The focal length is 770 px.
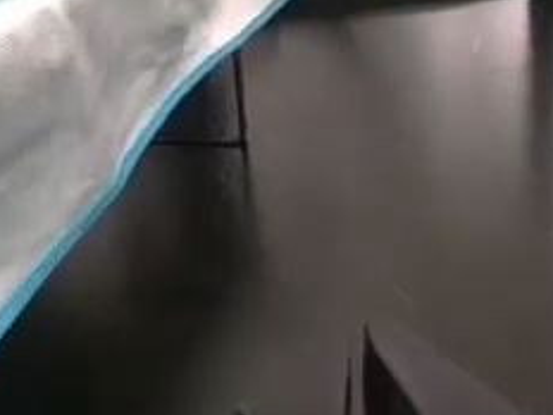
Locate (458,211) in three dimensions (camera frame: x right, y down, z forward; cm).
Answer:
(9.3, 0.2, 39.4)

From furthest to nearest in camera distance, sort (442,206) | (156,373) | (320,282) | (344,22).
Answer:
(344,22) → (442,206) → (320,282) → (156,373)

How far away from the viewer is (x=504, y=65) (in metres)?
0.57

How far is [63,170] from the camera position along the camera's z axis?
0.26m

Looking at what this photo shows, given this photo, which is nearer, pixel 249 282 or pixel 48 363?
pixel 48 363

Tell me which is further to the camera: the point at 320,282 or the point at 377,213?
the point at 377,213

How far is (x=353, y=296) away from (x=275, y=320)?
3.7cm

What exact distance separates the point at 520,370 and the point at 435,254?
0.278 feet

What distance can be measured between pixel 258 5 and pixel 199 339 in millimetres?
177

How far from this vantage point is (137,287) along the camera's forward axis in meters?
0.36

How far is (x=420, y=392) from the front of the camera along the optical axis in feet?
0.26

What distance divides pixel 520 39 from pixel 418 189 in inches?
10.37

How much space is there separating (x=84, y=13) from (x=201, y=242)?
0.482 feet

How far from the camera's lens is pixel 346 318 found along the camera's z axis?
1.072 feet

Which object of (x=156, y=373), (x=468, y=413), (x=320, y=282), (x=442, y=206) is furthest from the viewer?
(x=442, y=206)

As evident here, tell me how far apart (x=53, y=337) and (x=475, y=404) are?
283 millimetres

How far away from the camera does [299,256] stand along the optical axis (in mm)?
370

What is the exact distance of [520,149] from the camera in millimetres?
450

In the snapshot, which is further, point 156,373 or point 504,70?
point 504,70

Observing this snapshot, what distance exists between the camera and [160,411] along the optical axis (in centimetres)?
28.7

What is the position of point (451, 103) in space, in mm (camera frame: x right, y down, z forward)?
(117, -69, 513)

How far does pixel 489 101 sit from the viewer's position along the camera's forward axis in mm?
513

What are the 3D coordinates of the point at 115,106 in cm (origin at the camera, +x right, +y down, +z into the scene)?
(-6.1, -3.9, 29.6)
